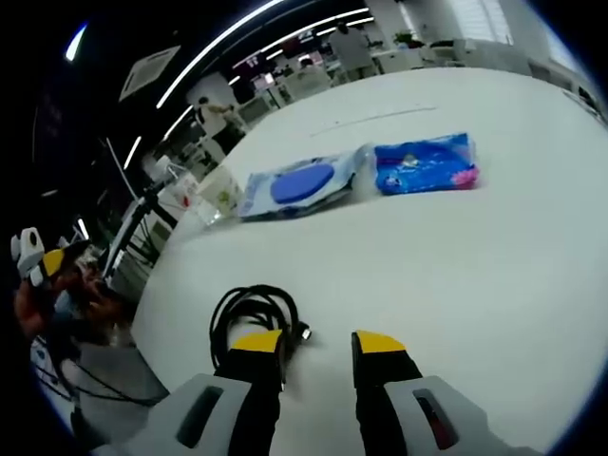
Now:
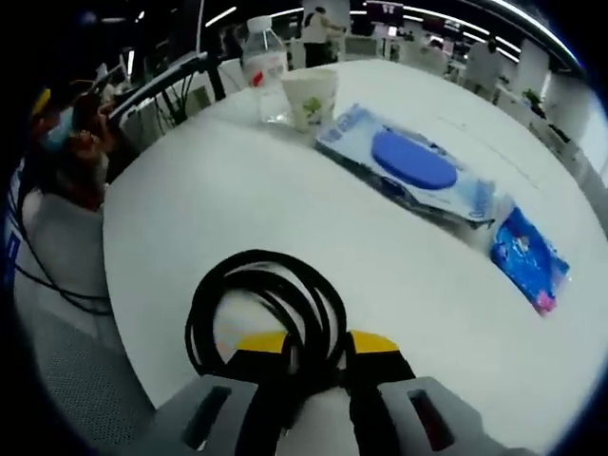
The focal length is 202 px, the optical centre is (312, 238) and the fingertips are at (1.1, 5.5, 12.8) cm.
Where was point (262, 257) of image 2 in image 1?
[244, 292]
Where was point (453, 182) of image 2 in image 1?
[332, 173]
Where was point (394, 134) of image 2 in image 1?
[283, 175]
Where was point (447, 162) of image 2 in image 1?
[323, 164]
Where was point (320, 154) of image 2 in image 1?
[249, 222]
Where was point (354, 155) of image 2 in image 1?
[263, 209]
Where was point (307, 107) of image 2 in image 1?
[222, 200]
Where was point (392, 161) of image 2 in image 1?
[285, 195]
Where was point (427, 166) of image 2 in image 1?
[309, 179]
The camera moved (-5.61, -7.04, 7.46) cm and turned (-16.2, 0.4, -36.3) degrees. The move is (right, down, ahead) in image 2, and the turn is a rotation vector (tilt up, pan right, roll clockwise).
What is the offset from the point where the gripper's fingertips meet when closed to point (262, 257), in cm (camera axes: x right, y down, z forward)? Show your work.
Same point in image 1: (244, 292)
Lens distortion: small
Without the rotation = (244, 292) rotated by (16.2, -0.4, 36.3) degrees = (242, 187)
Disparity in y = 187 - 257 = -70 px
Pixels from centre = 187 - 238 = -51 px
Depth = (focal length · move down - pixels from centre · move ahead) / disparity = (202 · (-7.04) - (-51) · 7.46) / (-70) = (-1422.08 - (-380.46)) / (-70) = -1041.62 / (-70) = 14.9 cm
Right of the camera = (x - centre x) · depth / focal length = (262 - 312) · 14.9 / 202 = -3.7 cm
Down from the camera = (y - centre y) · depth / focal length = (257 - 238) · 14.9 / 202 = 1.4 cm
From the fingertips = (right, down, depth) - fingertips = (-3.7, 1.4, 14.9) - (1.1, 5.5, 12.8) = (-4.8, -4.1, 2.1) cm
Would the fingertips close on that exact spot? no
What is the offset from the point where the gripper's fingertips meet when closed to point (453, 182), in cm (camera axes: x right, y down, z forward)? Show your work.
Same point in image 1: (332, 173)
Lens distortion: too large to triangulate
Depth ≈ 17.6 cm
Right of the camera ≈ 15.3 cm
Down from the camera ≈ -6.0 cm
From the fingertips = (right, down, depth) - fingertips = (15.3, -6.0, 17.6) - (1.1, 5.5, 12.8) = (14.2, -11.5, 4.8) cm
Would the fingertips close on that exact spot? no
